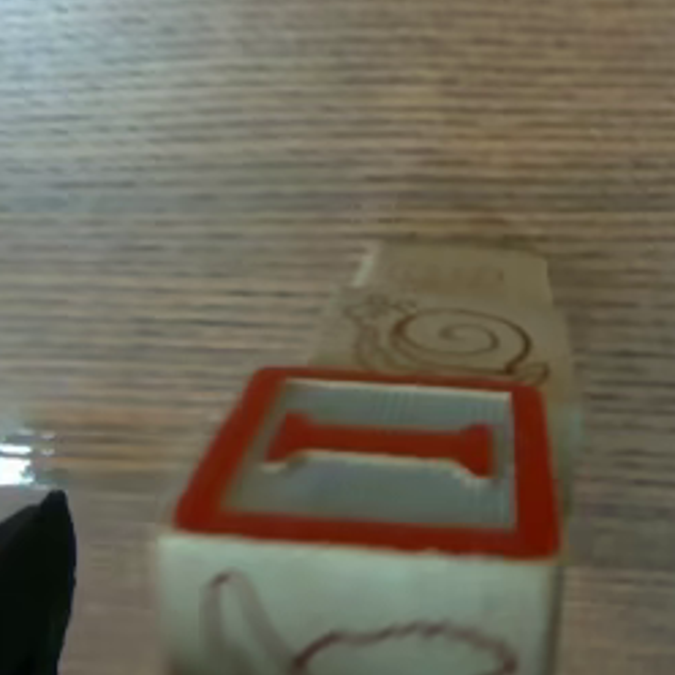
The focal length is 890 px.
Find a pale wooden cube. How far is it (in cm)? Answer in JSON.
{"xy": [357, 545], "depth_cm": 6.8}
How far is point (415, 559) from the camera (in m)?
0.067
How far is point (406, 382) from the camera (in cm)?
9.3
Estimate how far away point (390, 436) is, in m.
0.083
